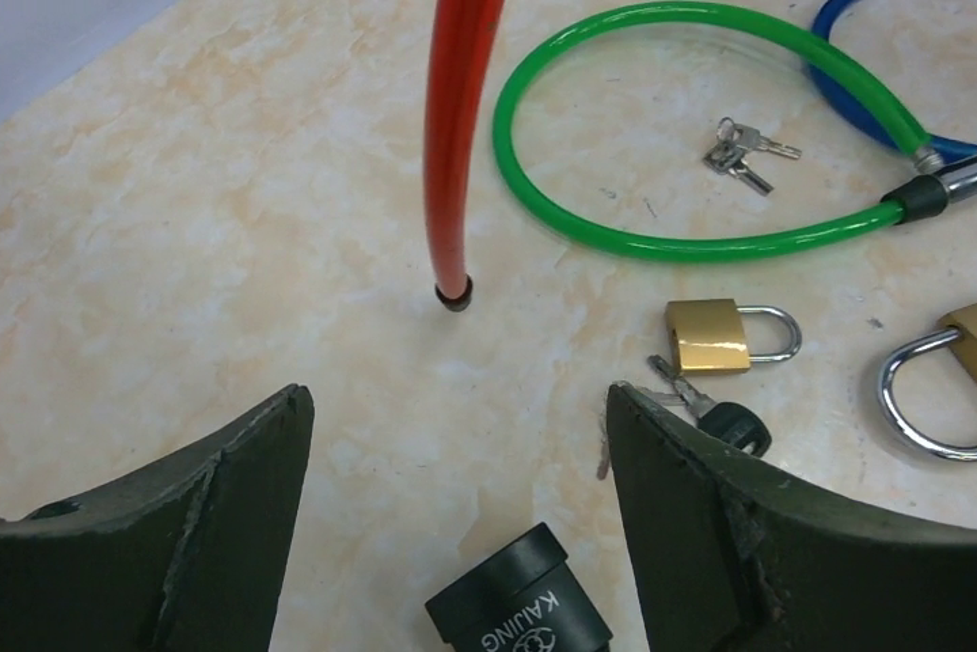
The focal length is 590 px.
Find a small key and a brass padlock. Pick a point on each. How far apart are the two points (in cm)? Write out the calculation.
Small key: pixel (734, 132), depth: about 33.5 cm
Brass padlock: pixel (706, 329), depth: about 27.1 cm
Offset in the image plane: about 12.1 cm
Depth offset = 33.5 - 27.1 = 6.4 cm
Distance = sqrt(offset in the image plane^2 + depth offset^2) = sqrt(12.1^2 + 6.4^2) = 13.7 cm
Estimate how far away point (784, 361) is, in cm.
27.2
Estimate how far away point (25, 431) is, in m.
0.31
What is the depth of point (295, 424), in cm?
13.3
